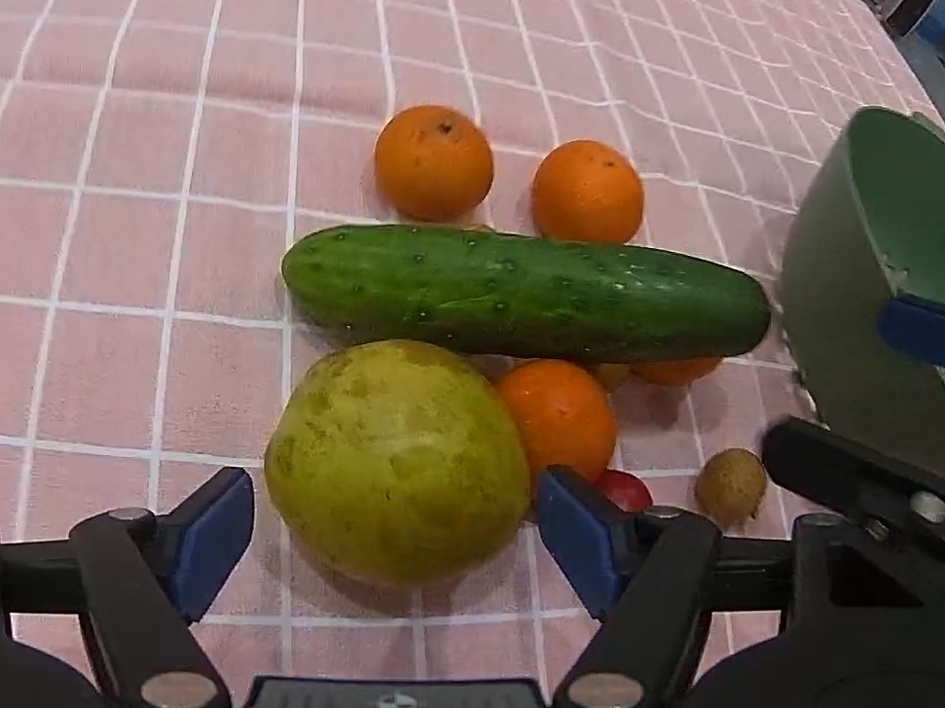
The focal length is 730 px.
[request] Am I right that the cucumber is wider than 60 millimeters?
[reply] no
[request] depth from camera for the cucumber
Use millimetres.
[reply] 213 millimeters
